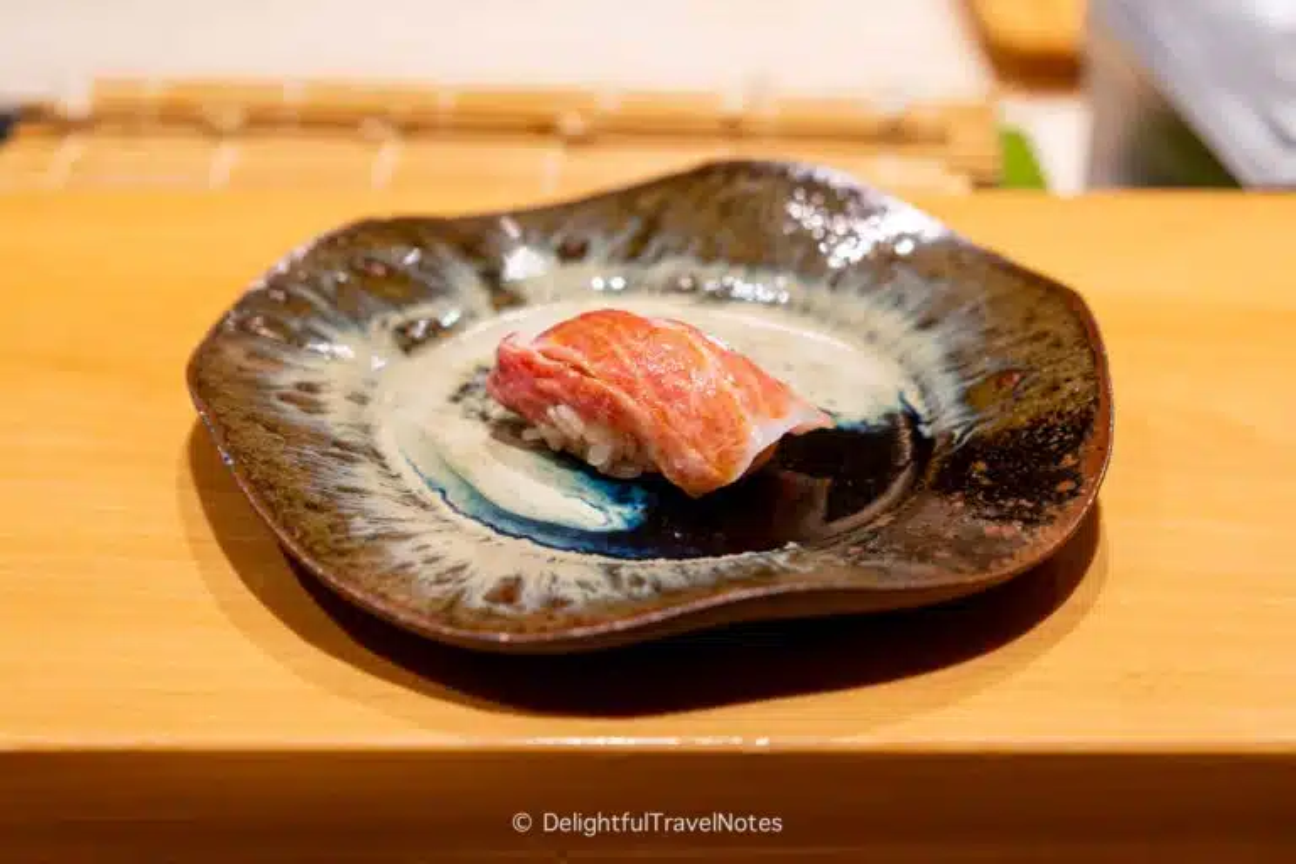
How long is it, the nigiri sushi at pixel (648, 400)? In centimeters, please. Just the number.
6.6
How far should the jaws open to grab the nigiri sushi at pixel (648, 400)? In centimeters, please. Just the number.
3.1
